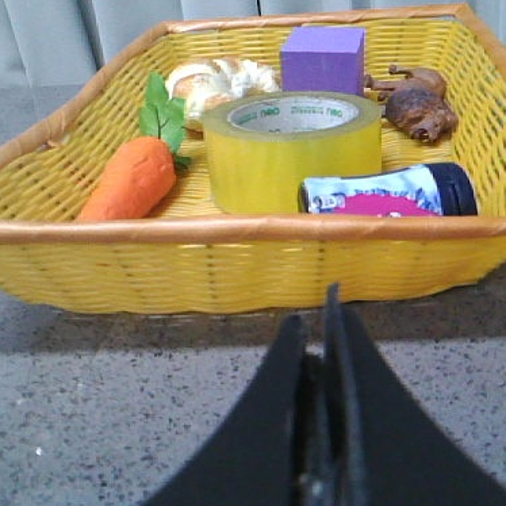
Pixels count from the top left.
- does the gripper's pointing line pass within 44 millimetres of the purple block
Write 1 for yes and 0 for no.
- 1
